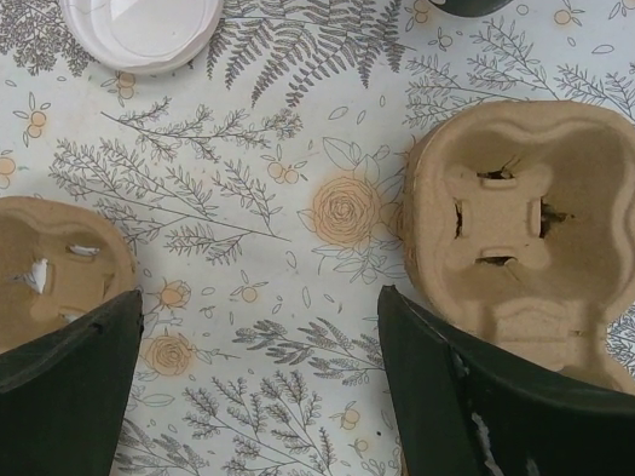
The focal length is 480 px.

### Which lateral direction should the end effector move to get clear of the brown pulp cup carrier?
Left

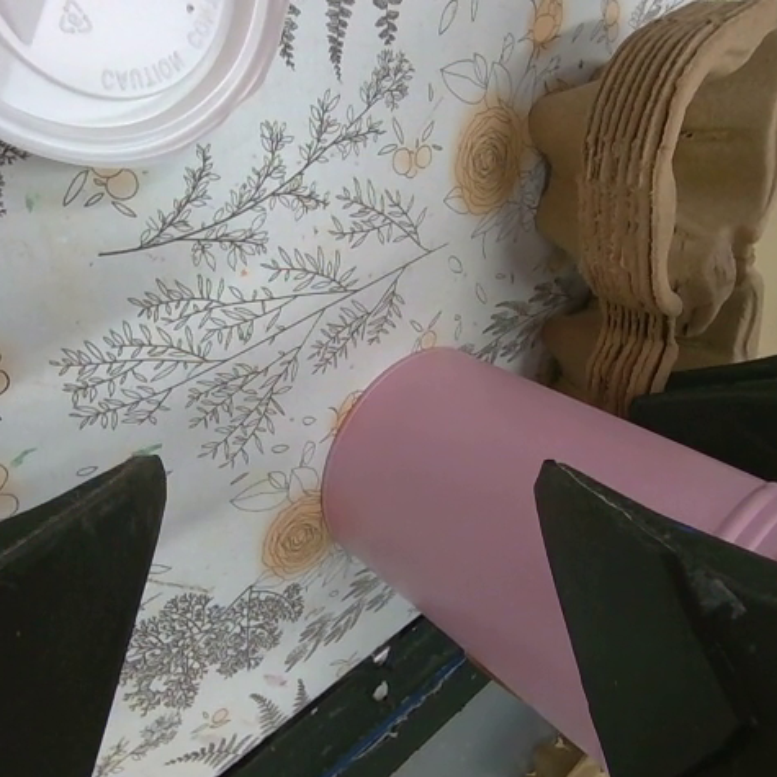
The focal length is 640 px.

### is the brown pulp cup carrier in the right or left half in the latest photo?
Right

